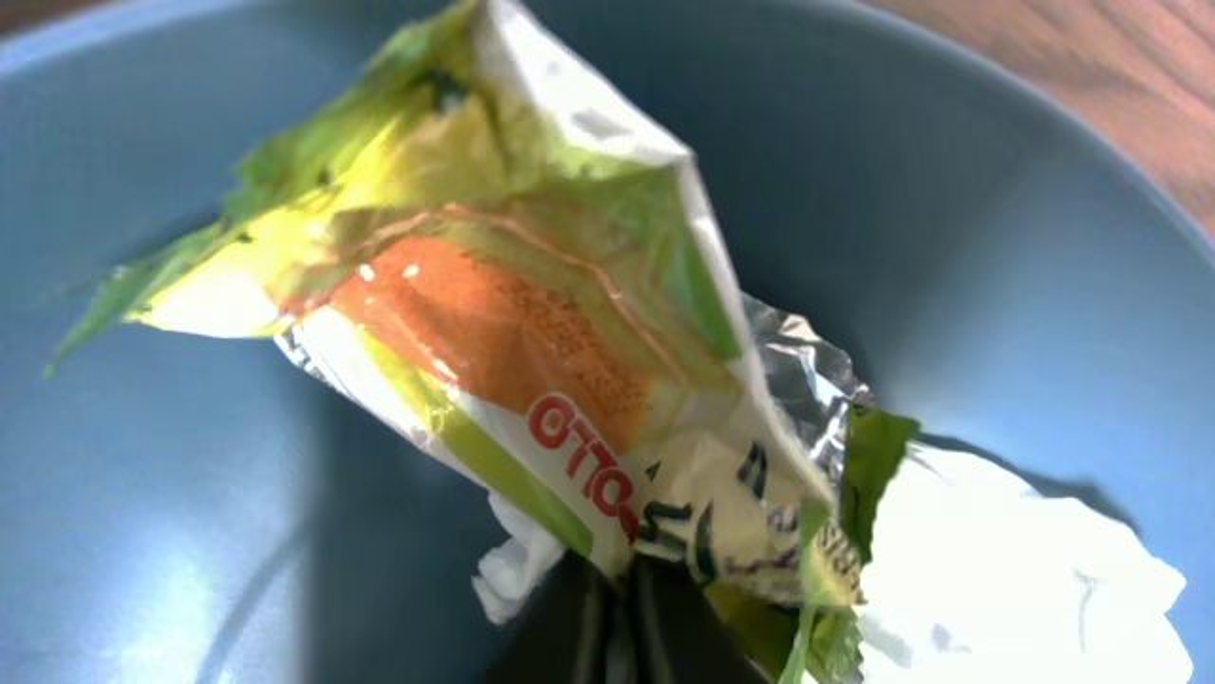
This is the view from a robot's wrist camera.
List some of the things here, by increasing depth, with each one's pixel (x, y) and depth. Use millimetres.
- blue plate: [175, 508], 87 mm
- white crumpled tissue: [974, 574], 117 mm

